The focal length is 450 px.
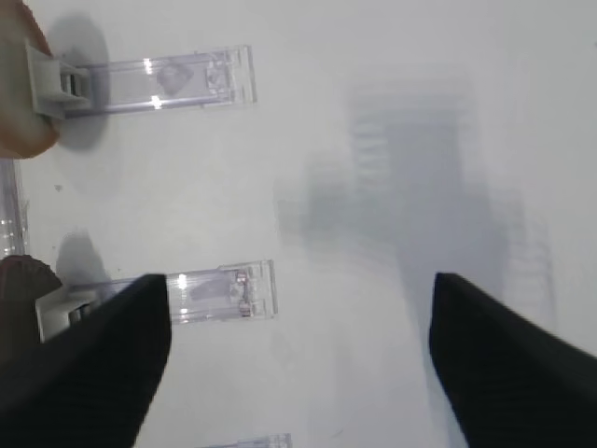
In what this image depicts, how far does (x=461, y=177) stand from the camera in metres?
0.317

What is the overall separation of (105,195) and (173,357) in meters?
0.122

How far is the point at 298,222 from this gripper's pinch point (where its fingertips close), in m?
0.195

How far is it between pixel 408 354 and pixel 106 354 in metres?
0.275

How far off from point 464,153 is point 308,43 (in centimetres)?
13.1

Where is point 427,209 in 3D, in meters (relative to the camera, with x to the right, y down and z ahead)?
(0.088, 0.000, 0.318)

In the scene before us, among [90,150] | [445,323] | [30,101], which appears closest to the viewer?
[445,323]

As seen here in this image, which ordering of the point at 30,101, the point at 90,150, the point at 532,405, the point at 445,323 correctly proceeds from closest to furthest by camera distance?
the point at 532,405
the point at 445,323
the point at 30,101
the point at 90,150

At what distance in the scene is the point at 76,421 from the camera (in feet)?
0.244

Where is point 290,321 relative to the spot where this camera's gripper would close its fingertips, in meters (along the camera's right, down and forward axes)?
(-0.007, 0.054, 0.199)

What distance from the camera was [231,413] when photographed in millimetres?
325

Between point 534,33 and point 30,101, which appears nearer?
point 30,101

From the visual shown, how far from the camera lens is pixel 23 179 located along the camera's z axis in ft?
1.022

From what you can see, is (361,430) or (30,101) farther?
(361,430)

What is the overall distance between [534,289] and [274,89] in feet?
0.753

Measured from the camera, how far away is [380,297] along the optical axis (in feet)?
1.055

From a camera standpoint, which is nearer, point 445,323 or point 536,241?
point 445,323

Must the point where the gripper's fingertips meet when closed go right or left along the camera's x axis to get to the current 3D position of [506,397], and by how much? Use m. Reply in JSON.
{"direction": "right", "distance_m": 0.038}

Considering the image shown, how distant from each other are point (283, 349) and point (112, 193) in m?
0.160

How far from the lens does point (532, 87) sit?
31.4 centimetres

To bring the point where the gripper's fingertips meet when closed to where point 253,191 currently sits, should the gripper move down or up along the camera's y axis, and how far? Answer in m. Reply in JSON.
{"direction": "up", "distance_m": 0.037}

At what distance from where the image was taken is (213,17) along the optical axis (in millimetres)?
306

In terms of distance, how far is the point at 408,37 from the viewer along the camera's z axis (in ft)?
1.016

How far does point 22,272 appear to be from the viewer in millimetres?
262

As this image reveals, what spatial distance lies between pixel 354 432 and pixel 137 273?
190mm

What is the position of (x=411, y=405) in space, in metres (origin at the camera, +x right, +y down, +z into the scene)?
(0.079, 0.140, 0.328)

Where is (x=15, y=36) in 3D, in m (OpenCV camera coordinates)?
(-0.144, -0.087, 0.231)
